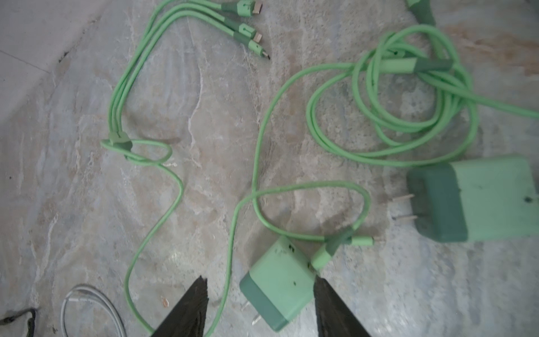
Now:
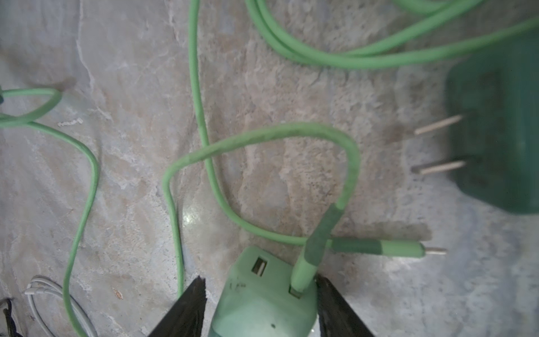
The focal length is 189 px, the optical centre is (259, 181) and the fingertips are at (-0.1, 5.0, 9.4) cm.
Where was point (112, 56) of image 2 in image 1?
[212, 131]
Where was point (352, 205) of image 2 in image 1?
[360, 234]
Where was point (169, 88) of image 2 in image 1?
[249, 155]
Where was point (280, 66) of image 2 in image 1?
[320, 155]
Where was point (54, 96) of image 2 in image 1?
[167, 148]
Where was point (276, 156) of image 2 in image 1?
[315, 203]
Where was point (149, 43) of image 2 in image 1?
[240, 129]
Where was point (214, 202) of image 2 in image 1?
[268, 229]
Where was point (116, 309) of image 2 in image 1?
[158, 317]
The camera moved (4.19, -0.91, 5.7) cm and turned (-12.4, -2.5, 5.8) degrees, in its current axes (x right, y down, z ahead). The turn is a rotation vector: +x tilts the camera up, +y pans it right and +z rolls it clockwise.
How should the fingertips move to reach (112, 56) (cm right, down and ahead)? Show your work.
Match in image 1: (212, 131)
Lens distortion: small
Corrected for the turn = (212, 131) rotated by (12.4, 2.5, -5.8) degrees = (210, 90)
Parallax in x = 210 − 112 = 98 px
Pixels from centre = 210 − 259 = -49 px
Depth = (focal length × move right − pixels from centre × move ahead) ÷ parallax = (189 × 4.19 − (-49) × 5.7) ÷ 98 = (791.91 − (-279.3)) ÷ 98 = 1071.21 ÷ 98 = 10.9 cm
Right of the camera ≈ -8.5 cm
Down from the camera ≈ -6.8 cm
Offset = (right, down, depth) − fingertips = (-8.5, -6.8, 10.9) − (-0.1, 5.0, 9.4) = (-8.4, -11.8, 1.5) cm
If I closed now, would that point be between the fingertips? no
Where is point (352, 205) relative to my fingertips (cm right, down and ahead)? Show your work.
Match in image 1: (360, 234)
Lens distortion: small, but non-square pixels can throw off triangulation
Depth by eye ≈ 8.4 cm
Right of the camera = (x − centre x) × depth ÷ focal length = (352 − 259) × 8.4 ÷ 189 = 4.1 cm
Down from the camera = (y − centre y) × depth ÷ focal length = (205 − 181) × 8.4 ÷ 189 = 1.1 cm
Offset = (right, down, depth) − fingertips = (4.1, 1.1, 8.4) − (-0.1, 5.0, 9.4) = (4.2, -3.9, -1.0) cm
If I closed now, would that point be between the fingertips? no
